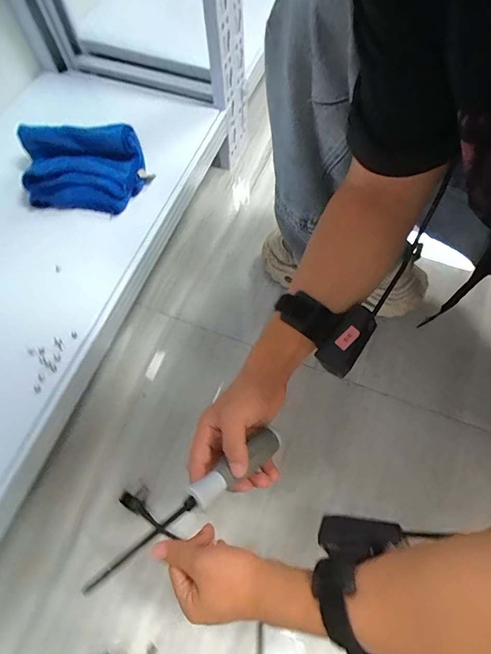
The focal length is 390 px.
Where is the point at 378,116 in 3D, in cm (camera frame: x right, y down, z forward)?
(10.1, -16.1, 29.8)

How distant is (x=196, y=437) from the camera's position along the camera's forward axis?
0.378m

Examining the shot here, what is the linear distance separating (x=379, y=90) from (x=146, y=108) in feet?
2.270

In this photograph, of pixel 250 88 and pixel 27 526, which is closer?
pixel 27 526

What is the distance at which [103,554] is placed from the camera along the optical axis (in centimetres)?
55.6

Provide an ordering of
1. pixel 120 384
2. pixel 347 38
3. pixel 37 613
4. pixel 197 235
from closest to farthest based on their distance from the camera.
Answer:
pixel 347 38 → pixel 37 613 → pixel 120 384 → pixel 197 235

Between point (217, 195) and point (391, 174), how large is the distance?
0.522m

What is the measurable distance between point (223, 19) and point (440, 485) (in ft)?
2.505

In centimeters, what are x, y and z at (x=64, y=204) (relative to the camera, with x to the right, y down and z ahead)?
(-29.0, -19.6, 62.5)

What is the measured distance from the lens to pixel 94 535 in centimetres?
56.1

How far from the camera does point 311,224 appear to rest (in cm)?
50.5

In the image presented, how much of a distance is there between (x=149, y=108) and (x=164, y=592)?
2.880 feet

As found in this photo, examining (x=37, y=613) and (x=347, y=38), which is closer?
(x=347, y=38)

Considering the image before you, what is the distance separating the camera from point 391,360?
24.99 inches

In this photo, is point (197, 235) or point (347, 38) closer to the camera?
point (347, 38)

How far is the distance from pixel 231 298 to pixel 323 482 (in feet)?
1.141

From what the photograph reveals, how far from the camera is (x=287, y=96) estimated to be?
386 mm

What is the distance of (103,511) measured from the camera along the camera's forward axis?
574 mm

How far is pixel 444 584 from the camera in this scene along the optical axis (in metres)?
0.235

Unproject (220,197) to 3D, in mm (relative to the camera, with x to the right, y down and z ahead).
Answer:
(-50, -265, 796)

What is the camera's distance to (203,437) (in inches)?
14.80

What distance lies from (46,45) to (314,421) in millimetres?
806

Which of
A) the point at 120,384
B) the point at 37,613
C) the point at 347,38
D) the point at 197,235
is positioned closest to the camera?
the point at 347,38
